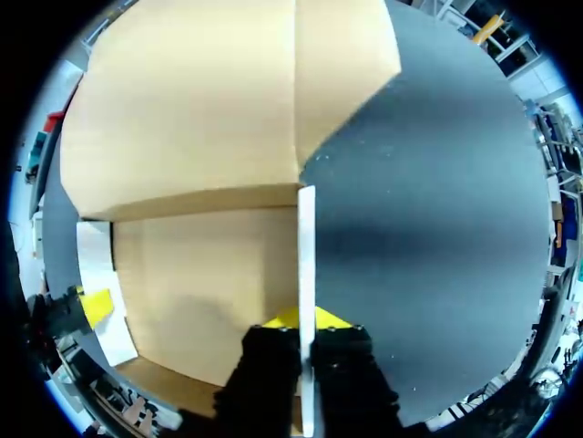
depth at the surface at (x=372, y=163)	11.5 cm
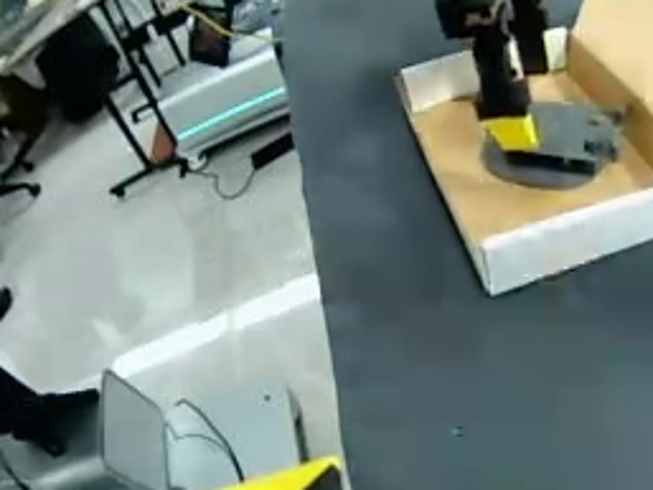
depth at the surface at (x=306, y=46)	58.1 cm
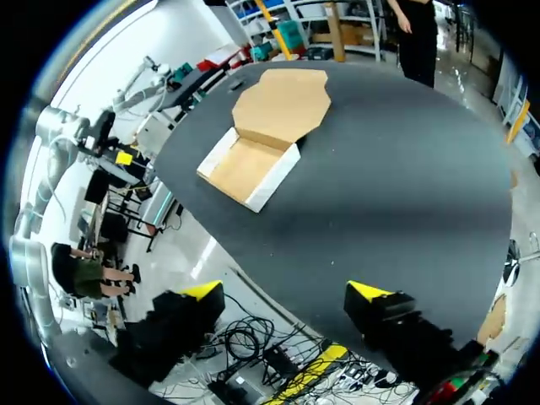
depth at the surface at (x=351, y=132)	31.9 cm
